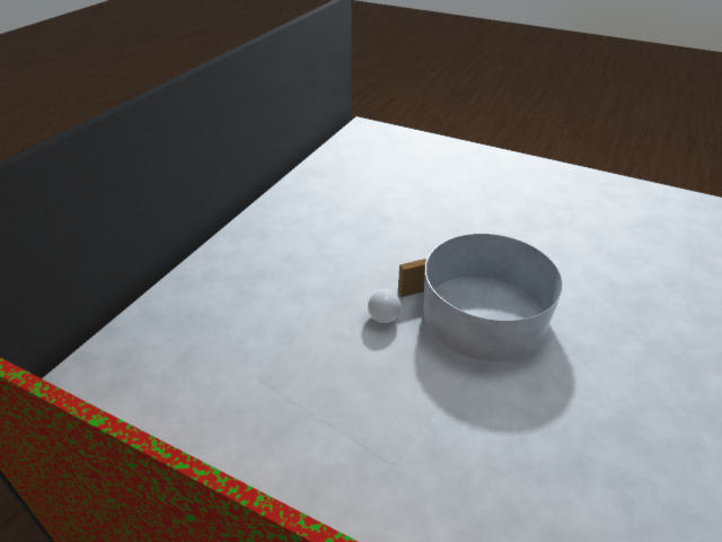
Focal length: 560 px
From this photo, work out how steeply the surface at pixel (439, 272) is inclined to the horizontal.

87°.

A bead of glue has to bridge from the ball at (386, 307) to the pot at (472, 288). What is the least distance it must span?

47 mm.

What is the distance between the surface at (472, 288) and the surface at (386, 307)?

229 mm.

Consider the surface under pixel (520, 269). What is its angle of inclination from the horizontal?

87°.

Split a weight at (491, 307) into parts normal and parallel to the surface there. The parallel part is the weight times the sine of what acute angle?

0°.

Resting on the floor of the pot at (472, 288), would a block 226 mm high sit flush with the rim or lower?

No.

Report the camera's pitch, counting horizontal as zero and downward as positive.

40°.

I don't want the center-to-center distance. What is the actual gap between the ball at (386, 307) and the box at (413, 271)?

40 mm.

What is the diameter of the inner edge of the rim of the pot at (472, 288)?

256 mm.

